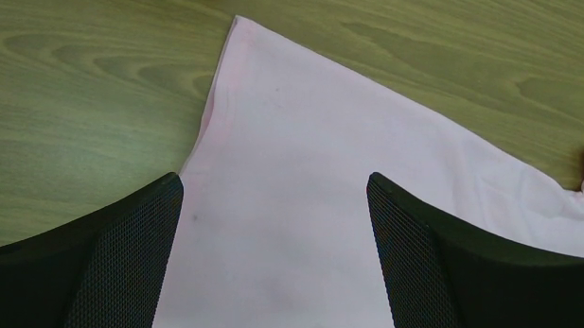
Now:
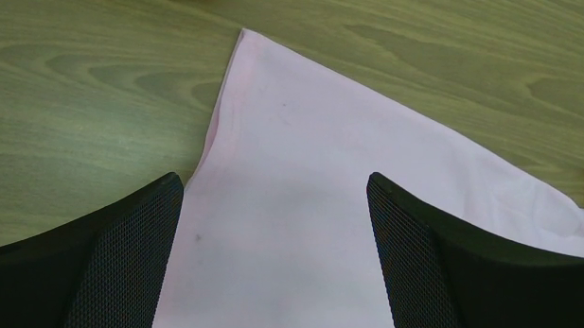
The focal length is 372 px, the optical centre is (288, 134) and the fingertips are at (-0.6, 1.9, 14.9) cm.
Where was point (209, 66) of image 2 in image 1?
[211, 59]
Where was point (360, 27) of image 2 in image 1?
[356, 25]
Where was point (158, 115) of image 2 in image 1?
[160, 105]
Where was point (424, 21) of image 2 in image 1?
[417, 20]
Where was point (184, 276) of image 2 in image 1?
[182, 259]
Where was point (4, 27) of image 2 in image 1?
[12, 18]
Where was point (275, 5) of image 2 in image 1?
[275, 2]
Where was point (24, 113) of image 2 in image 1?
[29, 101]
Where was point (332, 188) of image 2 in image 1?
[329, 173]
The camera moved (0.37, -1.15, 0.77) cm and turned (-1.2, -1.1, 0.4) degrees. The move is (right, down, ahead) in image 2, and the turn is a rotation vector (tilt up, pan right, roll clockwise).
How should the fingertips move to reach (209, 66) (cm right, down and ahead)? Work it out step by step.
Match in image 1: (211, 59)
Lens distortion: small
With the camera's turn undone = (211, 59) rotated by (1.2, 1.1, -0.4) degrees = (218, 52)
Disparity in y = 52 − 66 = -14 px
Pixels from centre = 52 − 134 = -82 px
Depth = (focal length × move down − pixels from centre × move ahead) ÷ disparity = (372 × (-1.15) − (-82) × 0.77) ÷ (-14) = (-427.8 − (-63.14)) ÷ (-14) = -364.66 ÷ (-14) = 26.0 cm
Right of the camera = (x − centre x) × depth ÷ focal length = (209 − 288) × 26.0 ÷ 372 = -5.5 cm
Down from the camera = (y − centre y) × depth ÷ focal length = (66 − 134) × 26.0 ÷ 372 = -4.8 cm
Offset = (right, down, depth) − fingertips = (-5.5, -4.8, 26.0) − (-0.6, 1.9, 14.9) = (-4.9, -6.7, 11.1) cm
Would closing now pinch that exact spot? no
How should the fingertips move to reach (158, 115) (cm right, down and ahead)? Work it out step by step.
Match in image 1: (160, 105)
Lens distortion: small
With the camera's turn undone = (160, 105) rotated by (1.2, 1.1, -0.4) degrees = (167, 98)
Disparity in y = 98 − 115 = -17 px
Pixels from centre = 98 − 134 = -36 px
Depth = (focal length × move down − pixels from centre × move ahead) ÷ disparity = (372 × (-1.15) − (-36) × 0.77) ÷ (-17) = (-427.8 − (-27.72)) ÷ (-17) = -400.08 ÷ (-17) = 23.5 cm
Right of the camera = (x − centre x) × depth ÷ focal length = (158 − 288) × 23.5 ÷ 372 = -8.2 cm
Down from the camera = (y − centre y) × depth ÷ focal length = (115 − 134) × 23.5 ÷ 372 = -1.2 cm
Offset = (right, down, depth) − fingertips = (-8.2, -1.2, 23.5) − (-0.6, 1.9, 14.9) = (-7.6, -3.1, 8.6) cm
Would closing now pinch that exact spot? no
